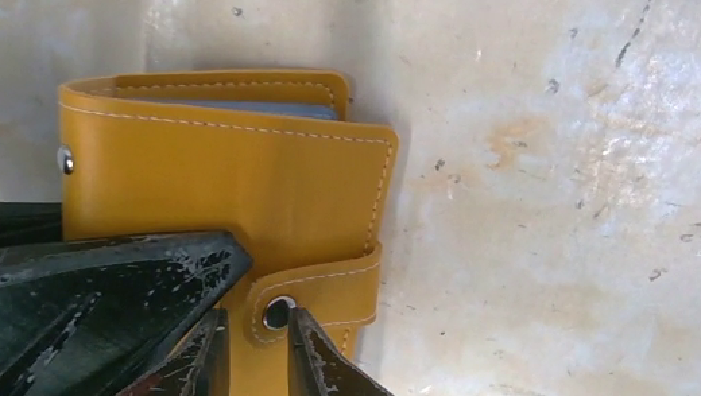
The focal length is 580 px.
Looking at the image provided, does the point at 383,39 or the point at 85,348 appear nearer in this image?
the point at 85,348

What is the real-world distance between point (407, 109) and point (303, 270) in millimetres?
48

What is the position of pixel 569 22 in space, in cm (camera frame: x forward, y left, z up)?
(13.9, -4.8, 3.9)

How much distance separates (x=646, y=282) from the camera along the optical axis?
6.20 inches

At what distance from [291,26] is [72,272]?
8.0 centimetres

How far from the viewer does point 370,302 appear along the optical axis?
15.8cm

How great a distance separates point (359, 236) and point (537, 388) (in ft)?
0.236

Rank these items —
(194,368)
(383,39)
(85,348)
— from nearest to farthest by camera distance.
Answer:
(194,368), (85,348), (383,39)

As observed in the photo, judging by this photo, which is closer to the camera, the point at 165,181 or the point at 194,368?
the point at 194,368

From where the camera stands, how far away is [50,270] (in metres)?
0.115

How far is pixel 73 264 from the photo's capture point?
0.386 feet

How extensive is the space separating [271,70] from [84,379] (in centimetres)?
9.0

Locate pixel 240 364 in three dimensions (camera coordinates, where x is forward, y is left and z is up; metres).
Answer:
(0.149, 0.029, -0.044)

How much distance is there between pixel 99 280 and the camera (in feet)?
0.401

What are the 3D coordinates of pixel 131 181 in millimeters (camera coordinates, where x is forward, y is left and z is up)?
(127, 50, 4)

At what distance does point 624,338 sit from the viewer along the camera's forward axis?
16.4cm

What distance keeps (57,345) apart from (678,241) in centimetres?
15.0

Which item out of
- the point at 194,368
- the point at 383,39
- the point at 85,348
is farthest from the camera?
the point at 383,39

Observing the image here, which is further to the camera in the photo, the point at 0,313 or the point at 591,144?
the point at 591,144

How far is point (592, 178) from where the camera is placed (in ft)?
0.493

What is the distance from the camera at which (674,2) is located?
135mm

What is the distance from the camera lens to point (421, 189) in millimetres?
158

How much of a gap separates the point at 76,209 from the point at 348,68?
0.075m
